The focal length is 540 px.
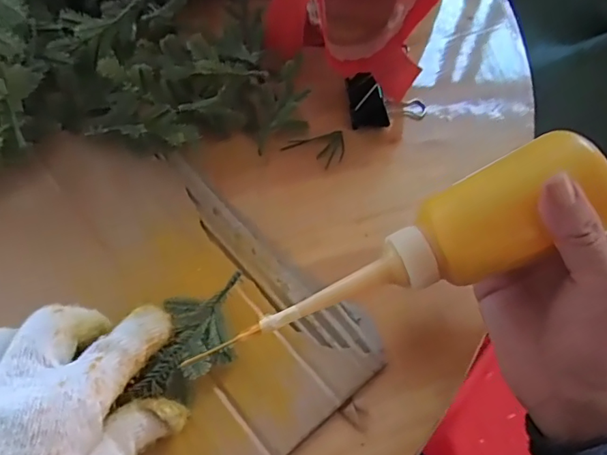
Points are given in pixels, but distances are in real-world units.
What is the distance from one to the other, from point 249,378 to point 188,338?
39 millimetres

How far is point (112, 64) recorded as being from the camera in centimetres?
34.3

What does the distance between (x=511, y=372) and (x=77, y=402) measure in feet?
0.68

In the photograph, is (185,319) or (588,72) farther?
(588,72)

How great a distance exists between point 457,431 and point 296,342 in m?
0.35

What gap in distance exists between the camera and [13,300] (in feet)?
0.98

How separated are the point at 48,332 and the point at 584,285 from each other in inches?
9.36

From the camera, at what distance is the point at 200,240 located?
331mm

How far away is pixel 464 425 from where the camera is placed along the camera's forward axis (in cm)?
57.2

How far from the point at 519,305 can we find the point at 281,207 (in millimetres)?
160

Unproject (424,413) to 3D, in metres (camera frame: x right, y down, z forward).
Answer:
(0.066, 0.101, 0.293)

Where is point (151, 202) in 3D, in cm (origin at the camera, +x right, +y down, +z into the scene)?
(-9.6, -1.6, 34.1)

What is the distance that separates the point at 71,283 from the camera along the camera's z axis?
12.14 inches

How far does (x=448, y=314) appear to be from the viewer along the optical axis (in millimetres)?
321

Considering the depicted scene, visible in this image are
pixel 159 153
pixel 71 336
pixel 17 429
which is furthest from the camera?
pixel 159 153

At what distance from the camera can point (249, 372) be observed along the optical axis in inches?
11.38

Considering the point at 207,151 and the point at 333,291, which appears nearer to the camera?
the point at 333,291

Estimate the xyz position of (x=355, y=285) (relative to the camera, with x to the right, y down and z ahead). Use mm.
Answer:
(25, 27, 254)

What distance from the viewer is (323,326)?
30.8cm

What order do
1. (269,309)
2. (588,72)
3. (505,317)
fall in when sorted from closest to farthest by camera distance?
(505,317)
(269,309)
(588,72)

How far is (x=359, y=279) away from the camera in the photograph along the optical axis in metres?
0.25

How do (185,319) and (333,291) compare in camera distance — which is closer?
(333,291)

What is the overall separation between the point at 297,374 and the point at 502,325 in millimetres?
111
